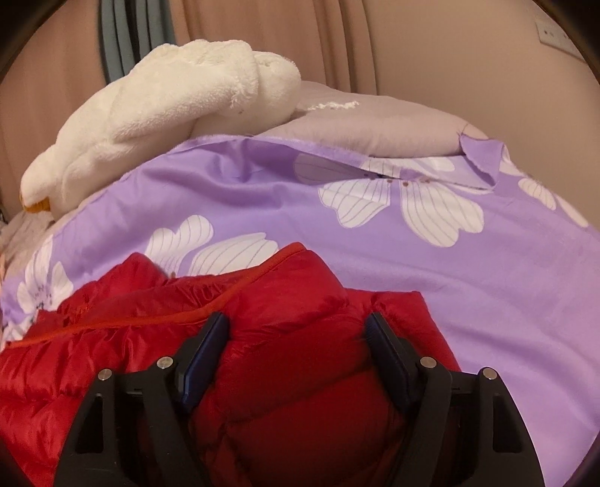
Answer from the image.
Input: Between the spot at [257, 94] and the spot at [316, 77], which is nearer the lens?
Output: Pretty sure it's the spot at [257, 94].
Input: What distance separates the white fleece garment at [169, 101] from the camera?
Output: 196 millimetres.
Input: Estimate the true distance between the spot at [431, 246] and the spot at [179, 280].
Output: 186 millimetres or so.
